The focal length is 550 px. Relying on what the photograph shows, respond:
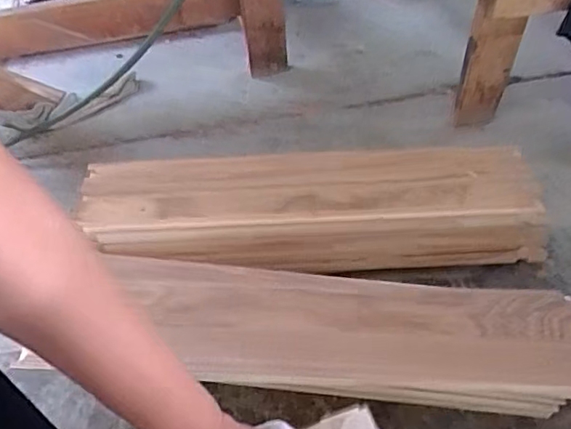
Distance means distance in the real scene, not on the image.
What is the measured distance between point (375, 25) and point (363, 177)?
499 mm

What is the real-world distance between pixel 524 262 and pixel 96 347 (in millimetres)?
540

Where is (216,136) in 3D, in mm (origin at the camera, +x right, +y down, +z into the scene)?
(-111, -125, 883)

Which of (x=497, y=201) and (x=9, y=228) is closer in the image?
(x=9, y=228)

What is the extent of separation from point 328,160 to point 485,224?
0.197 m

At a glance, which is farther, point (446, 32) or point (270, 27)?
point (446, 32)

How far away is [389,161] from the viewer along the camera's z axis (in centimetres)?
66.2

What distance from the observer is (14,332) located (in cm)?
29.8

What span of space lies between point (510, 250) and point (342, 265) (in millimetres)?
198

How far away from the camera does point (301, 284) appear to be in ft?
1.875

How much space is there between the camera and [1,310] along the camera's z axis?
28.4 cm

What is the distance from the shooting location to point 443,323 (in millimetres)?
531

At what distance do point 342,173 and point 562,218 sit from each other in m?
0.323

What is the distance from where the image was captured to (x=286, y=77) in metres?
0.964

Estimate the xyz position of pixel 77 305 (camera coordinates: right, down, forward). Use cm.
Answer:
(-10.8, 4.7, 28.5)

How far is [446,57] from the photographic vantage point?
97.0 centimetres

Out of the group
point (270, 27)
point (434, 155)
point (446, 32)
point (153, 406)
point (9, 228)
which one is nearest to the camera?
point (9, 228)

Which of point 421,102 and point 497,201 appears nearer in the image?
point 497,201

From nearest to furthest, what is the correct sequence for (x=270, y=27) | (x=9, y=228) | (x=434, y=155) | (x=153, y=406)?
1. (x=9, y=228)
2. (x=153, y=406)
3. (x=434, y=155)
4. (x=270, y=27)

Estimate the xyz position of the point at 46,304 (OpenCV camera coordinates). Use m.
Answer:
(-0.121, 0.046, 0.280)

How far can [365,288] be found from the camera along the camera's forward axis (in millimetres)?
567

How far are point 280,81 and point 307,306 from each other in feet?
1.700

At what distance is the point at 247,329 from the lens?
54.3 centimetres
